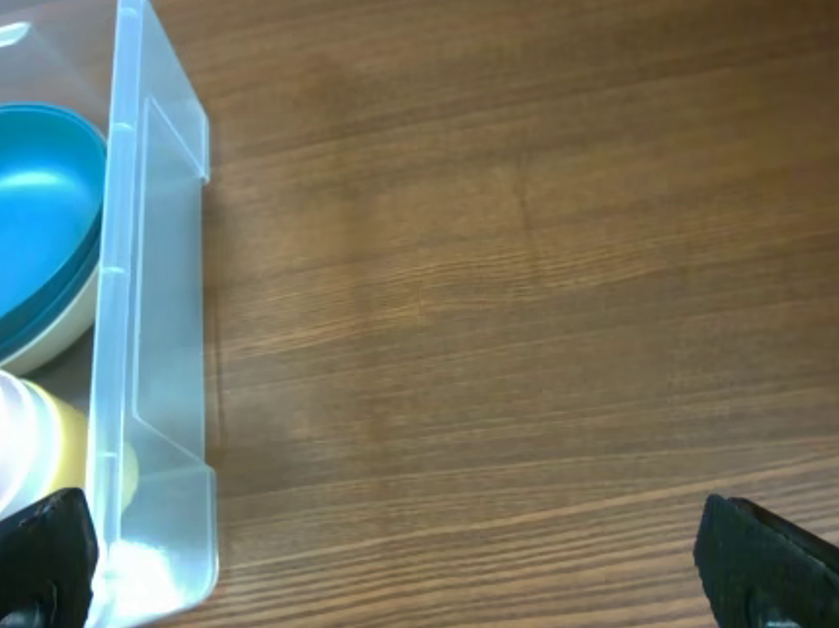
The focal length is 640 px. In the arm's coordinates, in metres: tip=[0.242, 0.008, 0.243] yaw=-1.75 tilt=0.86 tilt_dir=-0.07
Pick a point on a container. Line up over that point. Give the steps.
Container: at (24, 28)
Going straight down, the gripper lands at: (476, 562)
Gap right in the image ≈ -0.274 m
Gap up in the image ≈ 0.312 m
Image right, in the arm's axes = (cos(yaw), sin(yaw)) = (cos(-1.75), sin(-1.75)) = (-0.178, -0.984)
Image up, in the arm's axes = (-sin(yaw), cos(yaw)) = (0.984, -0.178)
Move = gap right × image right + gap up × image up = -0.274 × (-0.178, -0.984) + 0.312 × (0.984, -0.178) = (0.356, 0.214) m
New position = tip + move = (0.242, 0.008) + (0.356, 0.214) = (0.598, 0.222) m
Distance to move = √(0.356² + 0.214²) = 0.415 m
Already lined up (within 0.02 m)? 0.415 ≥ 0.02, so no
